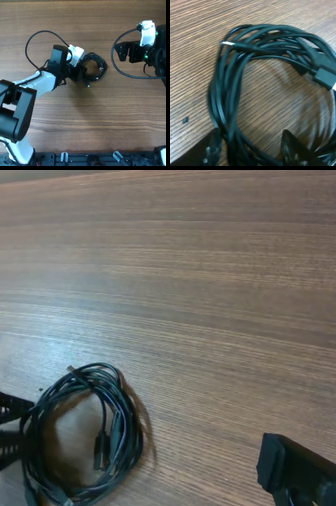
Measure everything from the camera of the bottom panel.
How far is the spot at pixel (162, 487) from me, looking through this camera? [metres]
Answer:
0.268
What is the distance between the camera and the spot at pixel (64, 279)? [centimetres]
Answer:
38.9
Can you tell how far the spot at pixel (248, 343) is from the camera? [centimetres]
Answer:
30.0
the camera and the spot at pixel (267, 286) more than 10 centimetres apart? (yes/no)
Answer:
Yes.
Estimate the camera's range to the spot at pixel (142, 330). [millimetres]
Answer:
332
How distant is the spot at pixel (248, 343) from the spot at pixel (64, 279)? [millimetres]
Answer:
244
